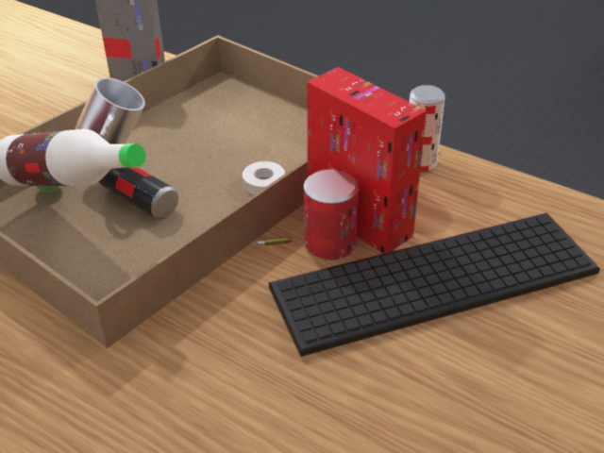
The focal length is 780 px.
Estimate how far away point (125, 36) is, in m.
1.375
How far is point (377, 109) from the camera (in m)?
1.007
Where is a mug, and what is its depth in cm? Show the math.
Position in the image: (109, 114)
Opposite edges: (88, 100), (135, 122)
Apparent span = sqrt((135 - 88)**2 + (122 - 100)**2) = 52 px
Real span ~ 7.5 cm
Distance from the camera = focal length * real span / apparent span = 780 * 7.5 / 52 = 112.5 cm
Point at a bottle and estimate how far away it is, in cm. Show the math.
Position in the image: (63, 159)
Opposite edges: (73, 130), (73, 185)
Apparent span = 185 - 130 = 55 px
Real span ~ 7.3 cm
Distance from the camera = focal length * real span / apparent span = 780 * 7.3 / 55 = 103.5 cm
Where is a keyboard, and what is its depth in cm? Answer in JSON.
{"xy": [427, 282], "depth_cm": 104.5}
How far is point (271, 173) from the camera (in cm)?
124.0
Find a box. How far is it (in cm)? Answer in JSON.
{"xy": [368, 151], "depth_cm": 103.2}
